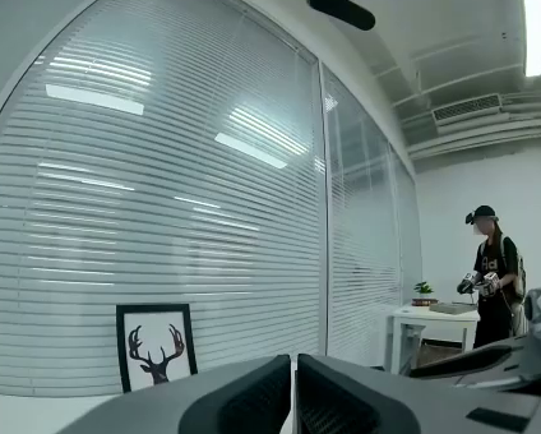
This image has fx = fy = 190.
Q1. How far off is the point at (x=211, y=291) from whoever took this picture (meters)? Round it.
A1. ~0.46 meters

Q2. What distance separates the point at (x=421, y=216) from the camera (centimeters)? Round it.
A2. ~217 centimeters

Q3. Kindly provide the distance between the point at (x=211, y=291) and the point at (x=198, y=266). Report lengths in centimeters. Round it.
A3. ~7 centimeters

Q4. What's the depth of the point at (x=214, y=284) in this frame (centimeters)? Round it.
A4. ~47 centimeters

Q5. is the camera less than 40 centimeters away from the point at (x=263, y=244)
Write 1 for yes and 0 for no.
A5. 0

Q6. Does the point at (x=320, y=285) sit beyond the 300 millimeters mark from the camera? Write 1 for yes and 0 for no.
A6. 1

